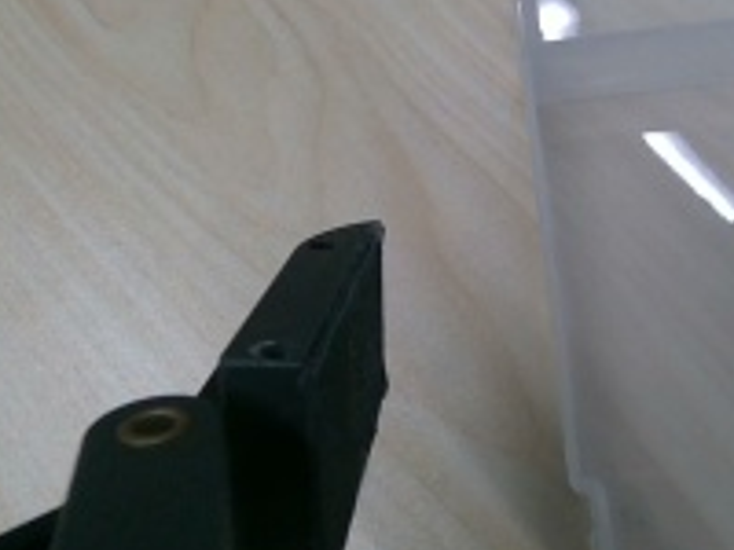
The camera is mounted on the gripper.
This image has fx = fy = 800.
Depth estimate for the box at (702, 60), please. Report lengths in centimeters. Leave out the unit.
14.4
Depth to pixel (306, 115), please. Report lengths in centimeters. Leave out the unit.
16.4
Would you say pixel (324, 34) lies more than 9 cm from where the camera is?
Yes
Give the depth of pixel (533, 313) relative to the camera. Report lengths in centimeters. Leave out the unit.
14.3
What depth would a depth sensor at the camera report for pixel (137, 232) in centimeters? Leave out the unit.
16.4
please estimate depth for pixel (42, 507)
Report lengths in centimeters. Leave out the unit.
15.1
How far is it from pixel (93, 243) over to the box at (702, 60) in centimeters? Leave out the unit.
12.4
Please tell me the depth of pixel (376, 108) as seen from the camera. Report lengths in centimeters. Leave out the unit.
16.2
